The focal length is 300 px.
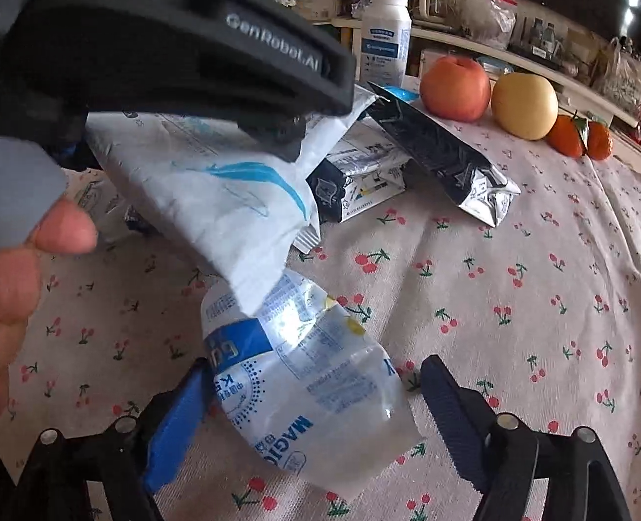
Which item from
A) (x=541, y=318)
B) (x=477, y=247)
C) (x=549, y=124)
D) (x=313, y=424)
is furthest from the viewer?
(x=549, y=124)

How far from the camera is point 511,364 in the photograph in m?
0.113

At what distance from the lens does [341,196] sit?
0.509 feet

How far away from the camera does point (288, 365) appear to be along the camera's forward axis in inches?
4.03

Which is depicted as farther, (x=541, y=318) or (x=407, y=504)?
(x=541, y=318)

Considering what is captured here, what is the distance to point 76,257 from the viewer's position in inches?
6.37

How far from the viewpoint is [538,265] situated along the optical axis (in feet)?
0.488

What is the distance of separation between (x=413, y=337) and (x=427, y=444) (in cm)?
4.7

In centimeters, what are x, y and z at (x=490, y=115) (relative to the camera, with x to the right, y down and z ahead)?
(19.9, -17.5, 28.9)

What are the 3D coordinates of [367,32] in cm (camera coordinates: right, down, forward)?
(5.0, -24.8, 25.8)

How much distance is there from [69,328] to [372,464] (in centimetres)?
17.1

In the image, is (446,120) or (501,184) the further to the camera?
(446,120)

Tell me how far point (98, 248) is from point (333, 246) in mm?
157

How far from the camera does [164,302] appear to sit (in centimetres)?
13.9

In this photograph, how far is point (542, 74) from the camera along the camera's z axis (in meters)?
0.817

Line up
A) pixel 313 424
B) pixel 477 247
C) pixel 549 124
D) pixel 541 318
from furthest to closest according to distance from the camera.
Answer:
pixel 549 124
pixel 477 247
pixel 541 318
pixel 313 424

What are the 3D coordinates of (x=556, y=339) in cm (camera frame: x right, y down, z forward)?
(12.3, 3.8, 11.8)

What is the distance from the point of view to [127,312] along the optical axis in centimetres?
13.5

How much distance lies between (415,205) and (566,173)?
19.9 cm

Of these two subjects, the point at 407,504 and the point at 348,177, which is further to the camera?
the point at 348,177

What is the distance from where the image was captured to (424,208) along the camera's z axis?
0.584 ft

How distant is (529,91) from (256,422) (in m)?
0.351
